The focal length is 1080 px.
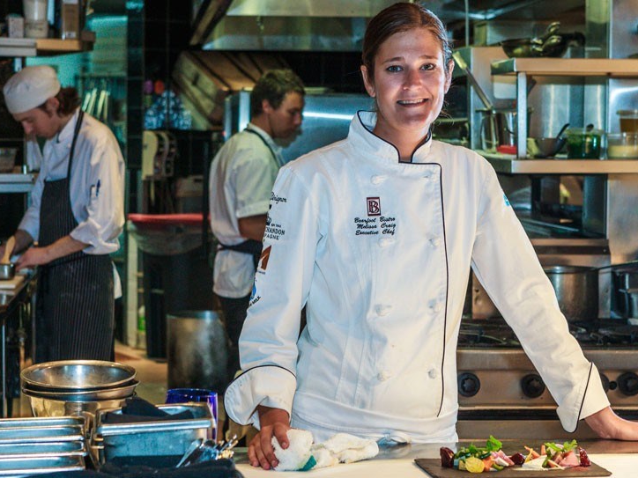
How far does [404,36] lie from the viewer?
7.69 ft

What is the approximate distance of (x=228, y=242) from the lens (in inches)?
196

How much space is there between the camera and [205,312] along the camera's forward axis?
5848 millimetres

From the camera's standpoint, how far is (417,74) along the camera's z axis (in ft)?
7.64

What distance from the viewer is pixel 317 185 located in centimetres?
234

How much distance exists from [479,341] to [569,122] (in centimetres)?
135

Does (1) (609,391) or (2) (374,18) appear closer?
(2) (374,18)

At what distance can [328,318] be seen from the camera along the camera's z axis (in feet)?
7.71

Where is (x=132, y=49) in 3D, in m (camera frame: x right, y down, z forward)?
(-1.48, -1.50, 8.53)

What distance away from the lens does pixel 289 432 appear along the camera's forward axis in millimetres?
2021

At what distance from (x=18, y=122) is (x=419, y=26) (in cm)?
378

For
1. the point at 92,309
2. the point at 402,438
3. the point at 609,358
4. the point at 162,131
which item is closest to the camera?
the point at 402,438

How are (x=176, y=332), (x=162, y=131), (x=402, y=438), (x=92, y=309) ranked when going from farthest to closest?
(x=162, y=131)
(x=176, y=332)
(x=92, y=309)
(x=402, y=438)

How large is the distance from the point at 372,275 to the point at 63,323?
9.09 ft

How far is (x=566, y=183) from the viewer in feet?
16.4

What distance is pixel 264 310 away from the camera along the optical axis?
2.27 metres

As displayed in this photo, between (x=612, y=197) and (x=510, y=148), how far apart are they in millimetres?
475

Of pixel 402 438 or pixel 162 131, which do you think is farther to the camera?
pixel 162 131

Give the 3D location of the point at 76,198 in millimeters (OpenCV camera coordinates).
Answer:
(-1091, -182, 4834)

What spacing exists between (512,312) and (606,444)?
1.19 feet

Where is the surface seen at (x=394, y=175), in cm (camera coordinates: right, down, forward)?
(17, -14, 237)

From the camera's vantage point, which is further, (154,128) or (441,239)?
(154,128)

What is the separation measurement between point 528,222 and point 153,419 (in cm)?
323
